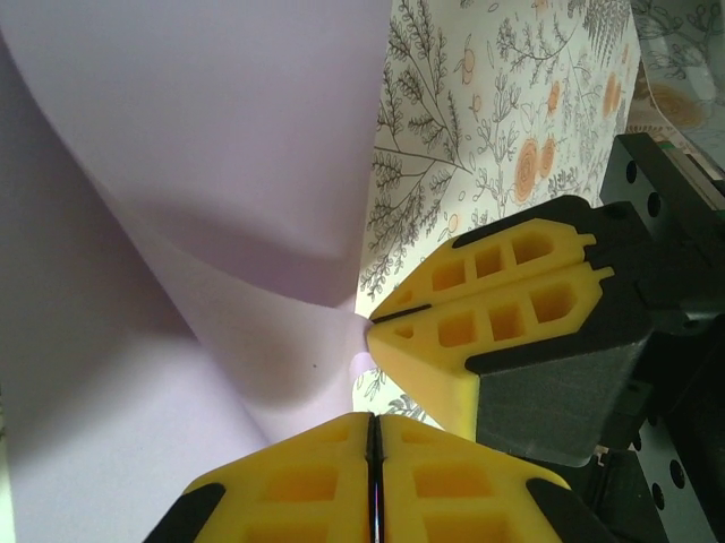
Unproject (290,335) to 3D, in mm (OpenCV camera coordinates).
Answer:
(-22, 18, 127)

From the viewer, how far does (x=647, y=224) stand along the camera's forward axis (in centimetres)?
11.7

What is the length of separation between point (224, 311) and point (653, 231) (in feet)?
0.369

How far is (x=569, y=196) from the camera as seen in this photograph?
126 mm

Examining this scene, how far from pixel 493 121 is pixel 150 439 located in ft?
0.647

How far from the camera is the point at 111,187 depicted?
8.4 centimetres

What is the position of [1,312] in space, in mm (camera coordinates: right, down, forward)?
(-62, 7, 74)

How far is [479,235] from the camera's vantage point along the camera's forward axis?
0.434 ft

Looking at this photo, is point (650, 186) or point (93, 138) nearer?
point (93, 138)

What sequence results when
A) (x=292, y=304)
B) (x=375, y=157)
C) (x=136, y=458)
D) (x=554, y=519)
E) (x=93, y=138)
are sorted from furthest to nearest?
(x=375, y=157)
(x=292, y=304)
(x=136, y=458)
(x=93, y=138)
(x=554, y=519)

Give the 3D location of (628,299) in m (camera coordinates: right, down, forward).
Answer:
(0.056, 0.006, 0.094)

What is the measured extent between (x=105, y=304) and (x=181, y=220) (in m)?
0.024

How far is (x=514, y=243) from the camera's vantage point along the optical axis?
0.409ft

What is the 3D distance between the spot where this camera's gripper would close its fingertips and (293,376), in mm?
45

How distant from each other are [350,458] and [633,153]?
0.382 ft

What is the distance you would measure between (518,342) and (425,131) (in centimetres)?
9.9

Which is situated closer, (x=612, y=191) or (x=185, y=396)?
(x=185, y=396)

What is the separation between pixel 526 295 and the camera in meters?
0.108

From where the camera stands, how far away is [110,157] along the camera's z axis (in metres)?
0.083

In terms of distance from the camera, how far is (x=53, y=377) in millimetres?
83

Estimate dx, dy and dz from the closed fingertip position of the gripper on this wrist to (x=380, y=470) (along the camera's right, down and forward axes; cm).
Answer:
(0.0, -0.2, -2.2)

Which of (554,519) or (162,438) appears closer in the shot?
(554,519)

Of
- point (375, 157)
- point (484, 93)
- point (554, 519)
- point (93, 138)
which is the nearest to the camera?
point (554, 519)

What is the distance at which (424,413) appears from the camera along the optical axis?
0.736 feet

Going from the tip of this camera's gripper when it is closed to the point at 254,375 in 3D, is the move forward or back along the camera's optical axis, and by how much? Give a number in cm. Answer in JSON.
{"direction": "forward", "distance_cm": 2.8}

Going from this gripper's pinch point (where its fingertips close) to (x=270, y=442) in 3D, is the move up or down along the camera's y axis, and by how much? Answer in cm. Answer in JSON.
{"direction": "down", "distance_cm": 1.9}
